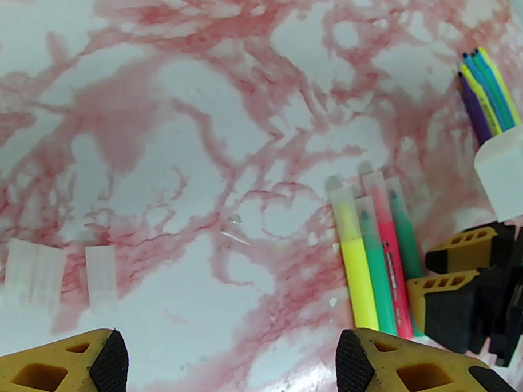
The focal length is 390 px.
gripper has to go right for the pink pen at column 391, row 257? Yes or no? yes
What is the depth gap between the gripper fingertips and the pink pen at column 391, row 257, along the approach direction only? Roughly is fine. 0.12 meters
